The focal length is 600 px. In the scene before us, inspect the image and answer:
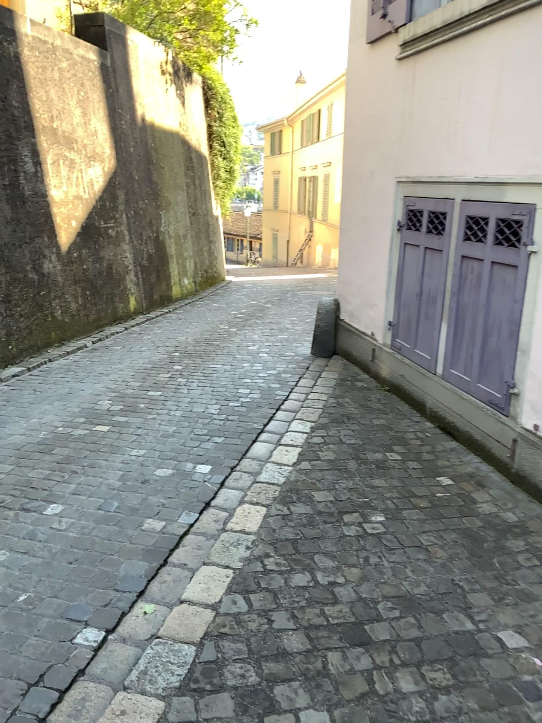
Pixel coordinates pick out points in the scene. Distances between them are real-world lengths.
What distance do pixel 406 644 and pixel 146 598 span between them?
92cm

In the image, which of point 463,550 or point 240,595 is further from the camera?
point 463,550

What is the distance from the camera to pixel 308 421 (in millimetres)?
3957

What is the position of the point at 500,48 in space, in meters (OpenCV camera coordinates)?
(1.21, -1.65, 3.19)

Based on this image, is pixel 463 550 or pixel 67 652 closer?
pixel 67 652

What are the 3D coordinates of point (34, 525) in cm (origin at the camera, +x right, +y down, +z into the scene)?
(-104, 72, 263)

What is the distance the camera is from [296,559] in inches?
94.3

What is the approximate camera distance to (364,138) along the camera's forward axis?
15.7 feet

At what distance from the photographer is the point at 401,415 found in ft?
13.6

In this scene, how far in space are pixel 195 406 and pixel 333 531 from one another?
1.88 m

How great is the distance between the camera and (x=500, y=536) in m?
2.74

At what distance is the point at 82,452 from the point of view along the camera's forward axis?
3.43 metres

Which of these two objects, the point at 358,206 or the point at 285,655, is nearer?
the point at 285,655

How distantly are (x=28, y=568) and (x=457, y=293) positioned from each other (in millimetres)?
2827

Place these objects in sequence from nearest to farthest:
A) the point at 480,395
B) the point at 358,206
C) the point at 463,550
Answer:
the point at 463,550 → the point at 480,395 → the point at 358,206

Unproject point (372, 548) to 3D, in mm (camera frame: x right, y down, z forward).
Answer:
(424, 794, 2535)

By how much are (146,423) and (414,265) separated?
85.0 inches

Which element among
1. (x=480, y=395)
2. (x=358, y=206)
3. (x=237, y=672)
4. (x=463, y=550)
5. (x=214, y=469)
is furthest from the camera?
(x=358, y=206)

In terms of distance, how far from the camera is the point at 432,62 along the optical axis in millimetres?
3875

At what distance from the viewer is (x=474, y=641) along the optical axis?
81.3 inches

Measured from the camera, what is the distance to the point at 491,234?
3.41 m

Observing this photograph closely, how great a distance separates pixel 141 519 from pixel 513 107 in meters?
2.76

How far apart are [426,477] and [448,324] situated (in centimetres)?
110
